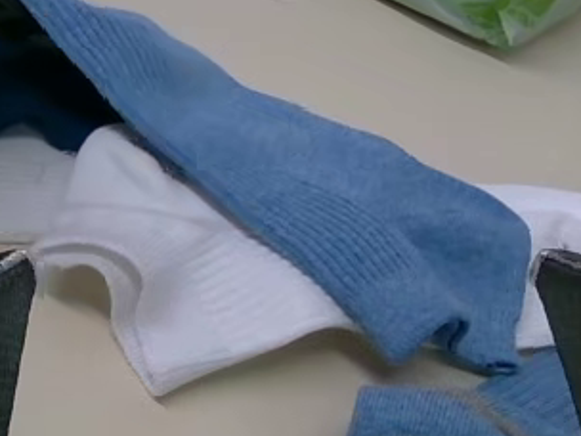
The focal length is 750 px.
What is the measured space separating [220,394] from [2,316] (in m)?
0.11

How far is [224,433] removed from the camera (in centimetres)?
18.4

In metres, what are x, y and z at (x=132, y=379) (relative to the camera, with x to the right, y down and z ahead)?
(-0.040, 0.041, 0.187)

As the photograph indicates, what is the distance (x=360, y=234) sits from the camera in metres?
0.23

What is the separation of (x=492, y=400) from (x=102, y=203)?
124mm

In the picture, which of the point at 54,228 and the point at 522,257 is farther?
the point at 522,257

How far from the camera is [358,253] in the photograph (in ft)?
0.73

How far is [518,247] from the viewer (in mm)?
256

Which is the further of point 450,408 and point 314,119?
point 314,119

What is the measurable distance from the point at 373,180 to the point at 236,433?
0.352ft

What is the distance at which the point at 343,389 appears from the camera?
20.7 cm

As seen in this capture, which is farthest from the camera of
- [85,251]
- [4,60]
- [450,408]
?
[4,60]

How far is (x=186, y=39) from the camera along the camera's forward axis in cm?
33.4

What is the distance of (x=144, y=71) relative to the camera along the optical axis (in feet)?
0.84

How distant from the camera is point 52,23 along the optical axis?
23.2cm

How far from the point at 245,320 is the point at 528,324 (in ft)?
0.33

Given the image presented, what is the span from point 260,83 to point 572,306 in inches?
9.56

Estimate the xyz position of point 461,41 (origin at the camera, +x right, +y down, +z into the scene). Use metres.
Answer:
(0.098, -0.102, 0.436)

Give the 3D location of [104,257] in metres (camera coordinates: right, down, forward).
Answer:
(-0.050, 0.011, 0.198)

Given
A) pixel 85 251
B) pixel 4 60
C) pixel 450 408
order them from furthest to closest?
pixel 4 60
pixel 85 251
pixel 450 408

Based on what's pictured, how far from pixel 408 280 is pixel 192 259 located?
6.3 cm

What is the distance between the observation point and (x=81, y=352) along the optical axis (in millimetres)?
188
